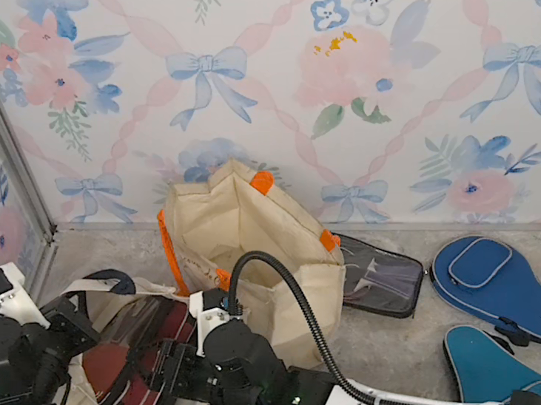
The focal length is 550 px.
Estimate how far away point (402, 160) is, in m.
1.134
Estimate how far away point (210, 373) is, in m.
0.669
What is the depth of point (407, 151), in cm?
112.0
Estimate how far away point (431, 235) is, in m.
1.223
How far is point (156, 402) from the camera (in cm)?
83.3
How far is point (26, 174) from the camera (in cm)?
112.7
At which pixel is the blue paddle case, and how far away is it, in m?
(488, 277), 1.083 m
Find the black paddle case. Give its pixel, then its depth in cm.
(376, 280), 110.6 cm
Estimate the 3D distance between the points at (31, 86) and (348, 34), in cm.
57.4
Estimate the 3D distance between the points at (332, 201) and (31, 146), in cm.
62.9
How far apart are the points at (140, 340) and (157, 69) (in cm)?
48.2
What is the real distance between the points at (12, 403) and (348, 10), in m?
0.774
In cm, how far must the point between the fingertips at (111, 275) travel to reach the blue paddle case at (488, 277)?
72.0
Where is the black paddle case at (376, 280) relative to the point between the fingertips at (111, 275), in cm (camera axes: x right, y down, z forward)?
42.3, 0.5, 35.3
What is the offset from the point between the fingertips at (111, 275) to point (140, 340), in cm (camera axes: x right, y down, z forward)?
1.0, 10.1, 11.7
